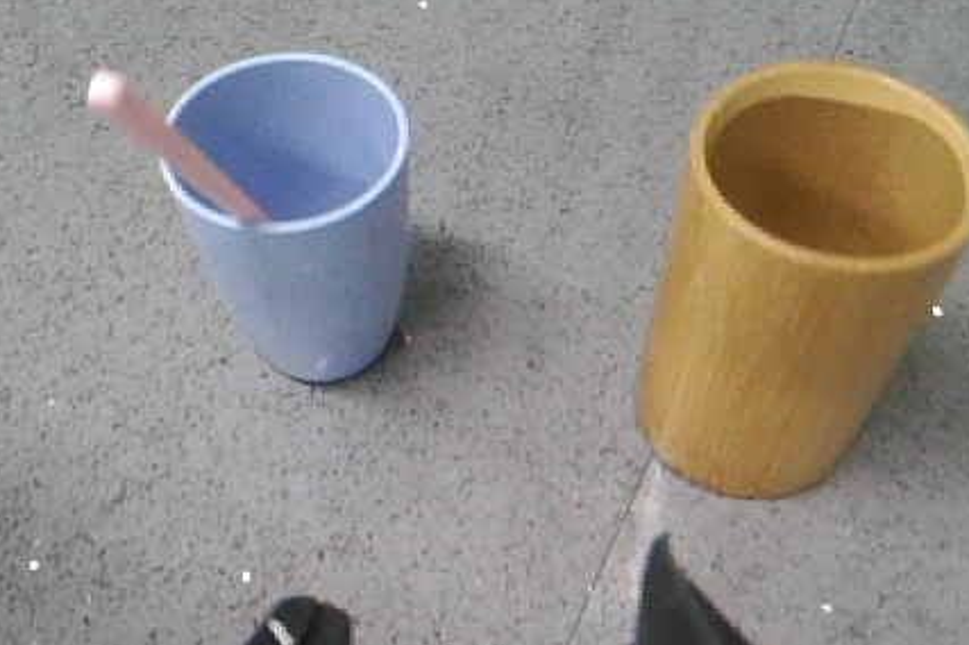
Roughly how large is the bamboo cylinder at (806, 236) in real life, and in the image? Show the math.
Actual span: about 14.7 cm
Edges: (687, 476), (887, 76)
Span in pixels = sqrt((887 - 687)^2 + (476 - 76)^2) = 447 px
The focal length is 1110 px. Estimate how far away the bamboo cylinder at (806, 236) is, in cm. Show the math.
Depth = focal length * actual span / span in pixels = 1110 * 14.7 / 447 = 36.5 cm
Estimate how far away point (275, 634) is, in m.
0.102
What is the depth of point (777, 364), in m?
0.329
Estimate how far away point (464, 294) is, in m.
0.453
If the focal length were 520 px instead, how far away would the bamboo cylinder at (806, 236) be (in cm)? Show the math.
Depth = focal length * actual span / span in pixels = 520 * 14.7 / 447 = 17.1 cm
